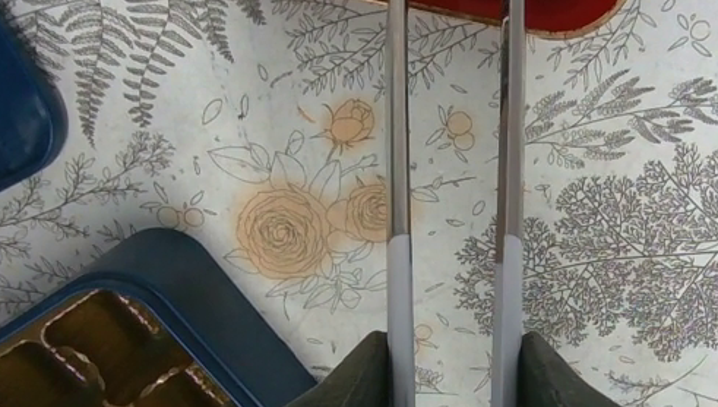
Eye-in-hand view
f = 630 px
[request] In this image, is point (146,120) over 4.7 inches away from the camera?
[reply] yes
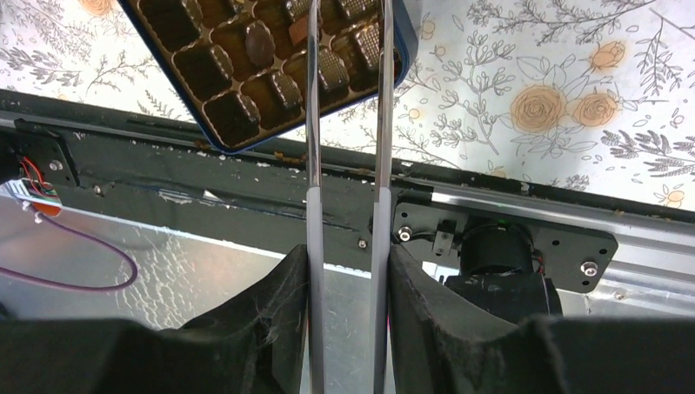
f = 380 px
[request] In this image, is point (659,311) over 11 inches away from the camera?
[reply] yes
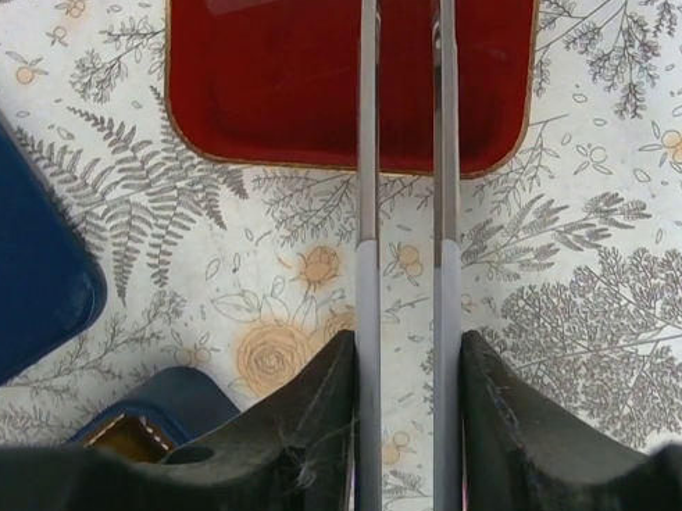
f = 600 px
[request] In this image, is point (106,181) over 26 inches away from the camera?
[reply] no
